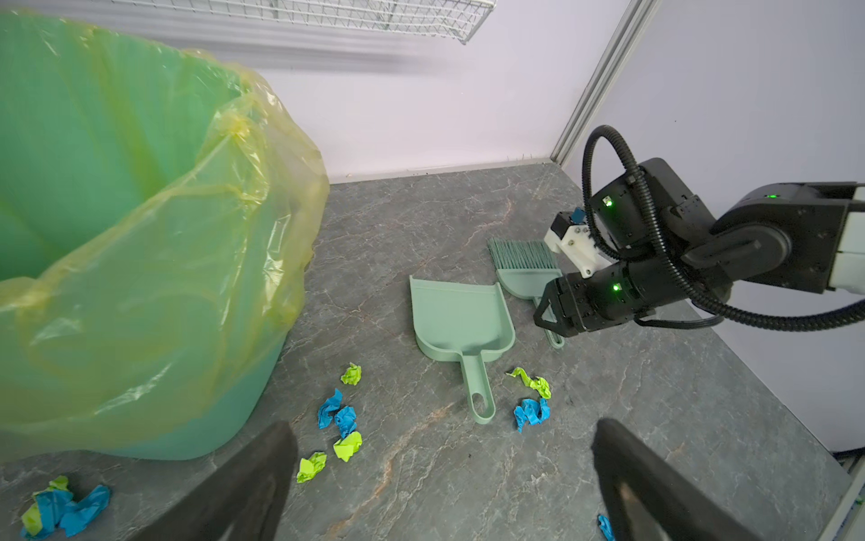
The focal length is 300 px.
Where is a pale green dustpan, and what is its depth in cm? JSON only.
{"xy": [464, 325], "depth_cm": 43.5}
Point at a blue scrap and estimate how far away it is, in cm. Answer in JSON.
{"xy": [331, 404], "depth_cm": 33.4}
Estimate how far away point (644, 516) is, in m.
0.066
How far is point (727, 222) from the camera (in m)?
0.236
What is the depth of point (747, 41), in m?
0.485
